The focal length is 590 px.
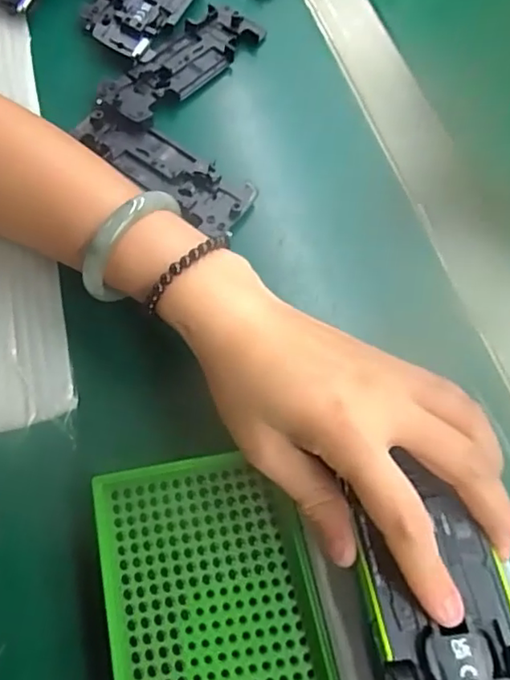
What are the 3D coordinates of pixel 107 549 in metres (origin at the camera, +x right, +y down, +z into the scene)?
(-0.073, 0.094, 0.280)

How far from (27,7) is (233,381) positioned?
0.32 meters

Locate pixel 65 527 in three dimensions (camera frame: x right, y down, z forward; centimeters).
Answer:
(-9.9, 9.1, 29.5)

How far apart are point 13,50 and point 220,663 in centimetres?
38.8

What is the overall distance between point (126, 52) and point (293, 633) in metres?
0.35

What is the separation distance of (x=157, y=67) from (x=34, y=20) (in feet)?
0.34

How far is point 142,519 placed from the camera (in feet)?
0.94

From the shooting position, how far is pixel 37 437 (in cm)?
30.2

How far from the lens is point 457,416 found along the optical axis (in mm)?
258

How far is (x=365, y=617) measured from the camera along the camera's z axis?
0.27 meters

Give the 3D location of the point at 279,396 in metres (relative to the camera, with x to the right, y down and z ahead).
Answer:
(0.006, 0.020, 0.250)

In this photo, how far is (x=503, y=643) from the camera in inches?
10.10

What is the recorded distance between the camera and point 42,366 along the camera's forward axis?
0.31m

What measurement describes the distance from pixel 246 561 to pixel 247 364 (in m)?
0.10

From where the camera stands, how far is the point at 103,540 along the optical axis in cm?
28.1

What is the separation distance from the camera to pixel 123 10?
1.224ft

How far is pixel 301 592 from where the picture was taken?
287mm

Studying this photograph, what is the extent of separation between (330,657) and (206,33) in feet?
1.21
